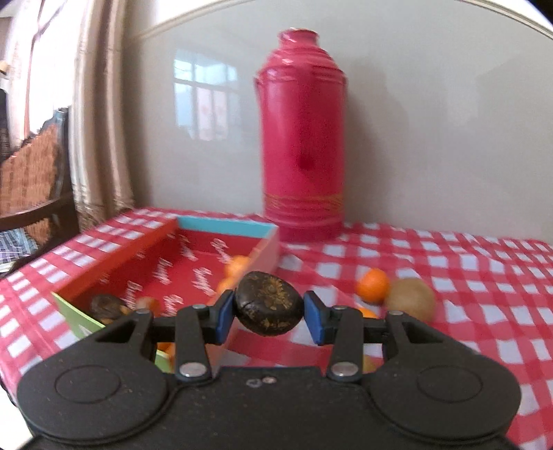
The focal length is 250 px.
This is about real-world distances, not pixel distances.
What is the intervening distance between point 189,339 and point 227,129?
1.808 feet

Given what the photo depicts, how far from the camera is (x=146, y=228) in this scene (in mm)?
497

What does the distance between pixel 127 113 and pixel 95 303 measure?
666 mm

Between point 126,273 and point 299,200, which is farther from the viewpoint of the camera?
point 299,200

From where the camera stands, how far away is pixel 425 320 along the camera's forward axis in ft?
0.66

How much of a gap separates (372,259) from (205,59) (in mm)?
569

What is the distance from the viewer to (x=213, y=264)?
1.161 ft

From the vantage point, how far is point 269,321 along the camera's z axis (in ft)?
0.38

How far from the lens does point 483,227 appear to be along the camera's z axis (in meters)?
0.40

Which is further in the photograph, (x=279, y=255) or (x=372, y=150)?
(x=372, y=150)

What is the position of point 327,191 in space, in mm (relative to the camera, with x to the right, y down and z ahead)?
(89, -67, 386)

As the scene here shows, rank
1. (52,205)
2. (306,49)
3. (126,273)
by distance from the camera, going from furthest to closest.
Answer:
(52,205) → (306,49) → (126,273)

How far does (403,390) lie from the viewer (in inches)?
1.76

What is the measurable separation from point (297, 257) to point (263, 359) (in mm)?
186

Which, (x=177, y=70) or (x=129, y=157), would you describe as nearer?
(x=177, y=70)

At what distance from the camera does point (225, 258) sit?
14.41 inches

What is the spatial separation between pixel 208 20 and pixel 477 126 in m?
0.65

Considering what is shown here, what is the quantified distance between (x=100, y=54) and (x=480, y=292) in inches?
39.14

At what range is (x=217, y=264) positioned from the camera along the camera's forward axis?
35.1 centimetres

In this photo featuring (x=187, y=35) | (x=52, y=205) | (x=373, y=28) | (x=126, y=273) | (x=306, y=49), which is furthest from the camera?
(x=52, y=205)

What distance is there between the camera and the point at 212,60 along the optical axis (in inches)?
19.52

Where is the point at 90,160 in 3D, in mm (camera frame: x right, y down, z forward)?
(-498, -208, 566)

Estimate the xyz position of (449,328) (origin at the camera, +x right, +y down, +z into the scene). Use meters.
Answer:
(0.183, 0.094, 0.202)
